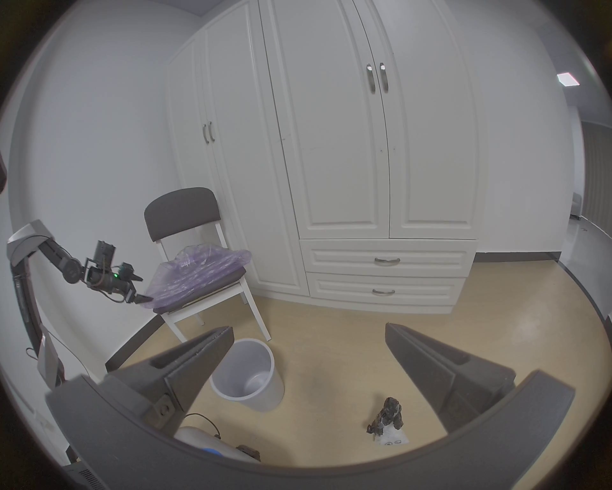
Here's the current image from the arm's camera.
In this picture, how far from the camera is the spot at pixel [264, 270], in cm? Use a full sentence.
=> The distance between the lens and the spot at pixel [264, 270] is 97.2 cm.
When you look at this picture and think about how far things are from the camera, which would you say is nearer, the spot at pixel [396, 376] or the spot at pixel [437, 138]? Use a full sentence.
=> Of the spot at pixel [396, 376] and the spot at pixel [437, 138], the one in front from the camera's view is the spot at pixel [437, 138].
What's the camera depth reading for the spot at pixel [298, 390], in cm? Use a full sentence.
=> Along the camera's viewing axis, the spot at pixel [298, 390] is 52.9 cm out.
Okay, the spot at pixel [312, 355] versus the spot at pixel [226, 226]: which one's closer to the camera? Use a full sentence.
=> Of the spot at pixel [312, 355] and the spot at pixel [226, 226], the one in front from the camera's view is the spot at pixel [312, 355].
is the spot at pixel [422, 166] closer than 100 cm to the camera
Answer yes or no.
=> Yes.
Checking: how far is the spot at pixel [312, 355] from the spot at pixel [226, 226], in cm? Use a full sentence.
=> The segment joining the spot at pixel [312, 355] and the spot at pixel [226, 226] has a length of 83.2 cm.
